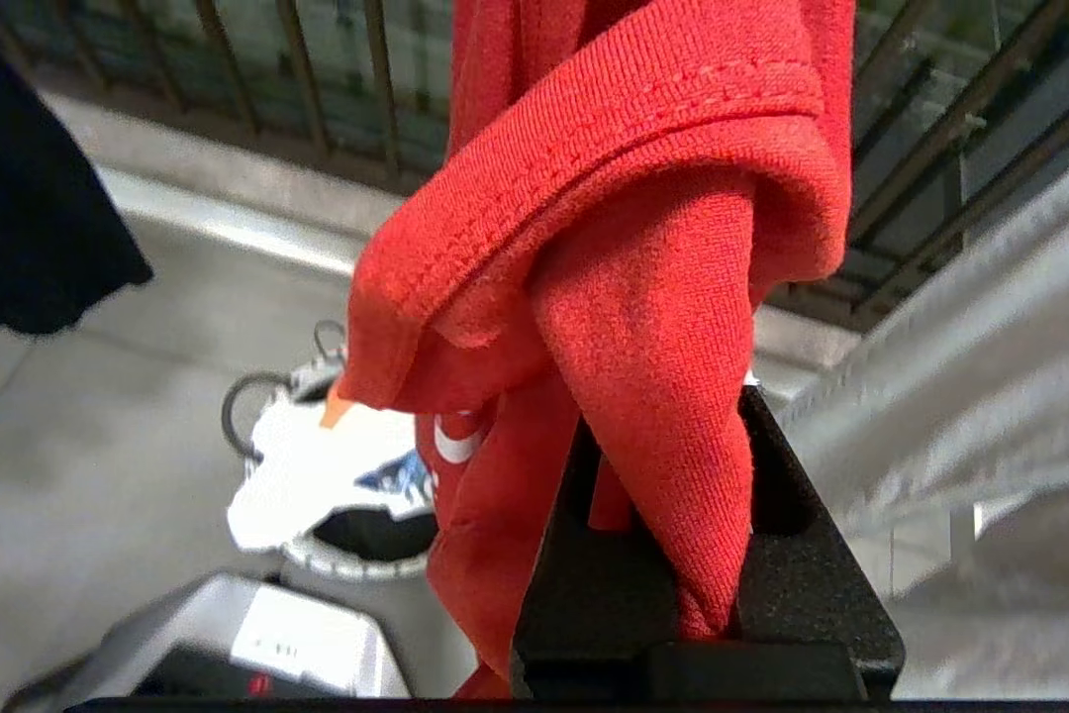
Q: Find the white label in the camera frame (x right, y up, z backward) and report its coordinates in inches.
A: (-16.5, -14.9, -33.8)
